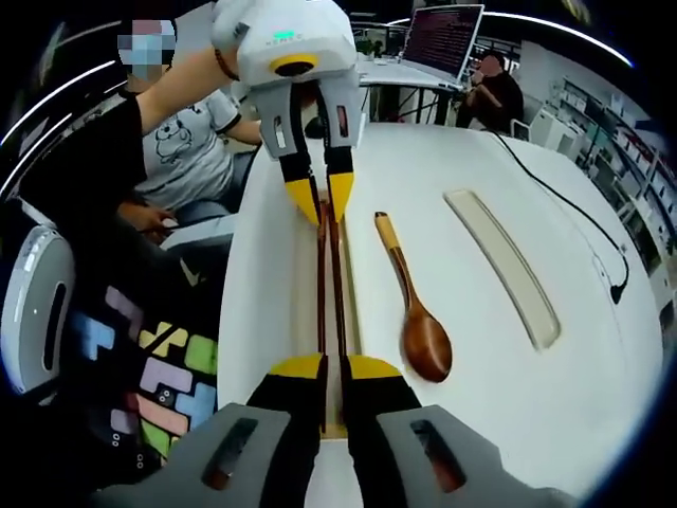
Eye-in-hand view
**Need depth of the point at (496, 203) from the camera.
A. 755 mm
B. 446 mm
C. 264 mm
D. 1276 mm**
C

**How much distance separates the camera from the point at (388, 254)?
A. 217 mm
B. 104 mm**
A

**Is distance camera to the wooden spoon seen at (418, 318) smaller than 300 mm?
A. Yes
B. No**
A

